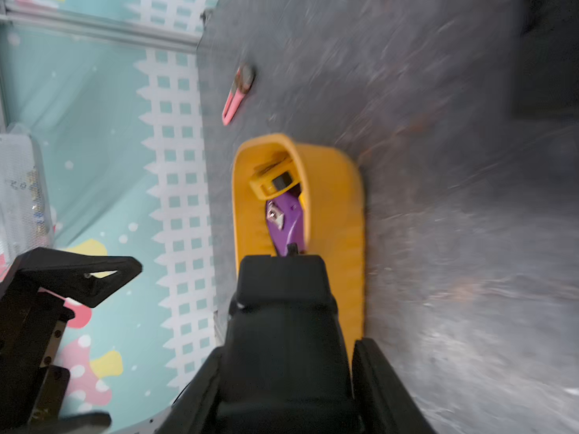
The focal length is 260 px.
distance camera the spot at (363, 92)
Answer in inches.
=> About 8.3 in.
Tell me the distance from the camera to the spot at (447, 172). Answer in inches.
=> About 6.2 in.
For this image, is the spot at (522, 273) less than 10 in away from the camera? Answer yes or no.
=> Yes.
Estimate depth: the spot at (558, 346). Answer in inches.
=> About 4.8 in.
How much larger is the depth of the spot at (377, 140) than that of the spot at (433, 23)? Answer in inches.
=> About 1.8 in.
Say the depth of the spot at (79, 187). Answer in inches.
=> About 26.2 in.
